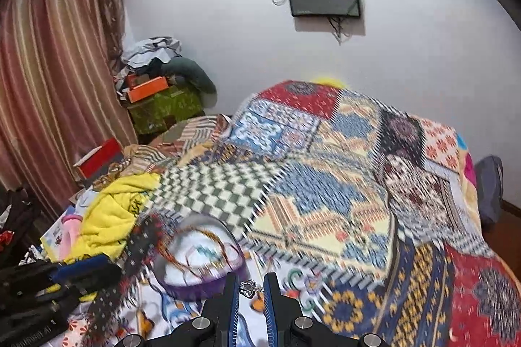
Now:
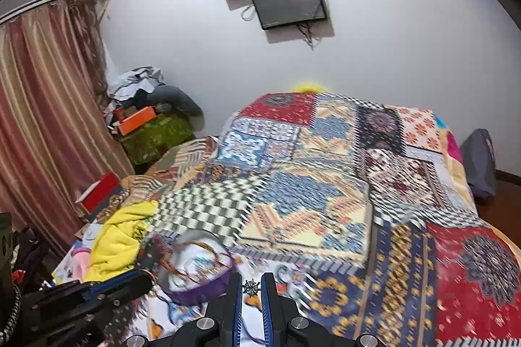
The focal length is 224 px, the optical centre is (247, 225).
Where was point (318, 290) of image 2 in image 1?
[333, 303]
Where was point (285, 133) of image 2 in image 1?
[304, 123]
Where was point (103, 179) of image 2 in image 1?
[105, 145]
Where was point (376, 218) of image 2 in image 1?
[399, 232]
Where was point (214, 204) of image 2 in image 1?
[224, 188]
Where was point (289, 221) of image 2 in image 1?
[309, 220]
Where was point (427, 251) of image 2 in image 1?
[446, 277]
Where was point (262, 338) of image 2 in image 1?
[265, 345]
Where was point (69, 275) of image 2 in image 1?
[57, 242]
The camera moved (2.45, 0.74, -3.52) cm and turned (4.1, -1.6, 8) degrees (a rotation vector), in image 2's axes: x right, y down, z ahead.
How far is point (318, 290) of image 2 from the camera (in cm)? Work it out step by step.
Same point in image 1: (333, 303)
Lens distortion: too large to triangulate
Depth by eye ≈ 22.9 cm
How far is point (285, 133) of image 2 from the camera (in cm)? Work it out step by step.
Same point in image 1: (304, 123)
Lens distortion: too large to triangulate
Depth by eye ≈ 61.4 cm
